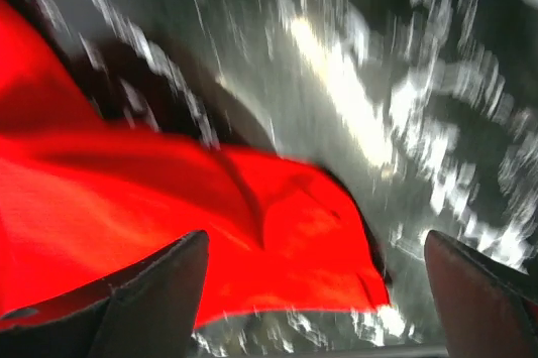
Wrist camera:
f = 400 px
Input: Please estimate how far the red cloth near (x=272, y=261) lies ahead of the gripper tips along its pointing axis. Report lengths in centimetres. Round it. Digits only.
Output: 6
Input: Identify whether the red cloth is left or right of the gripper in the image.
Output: left
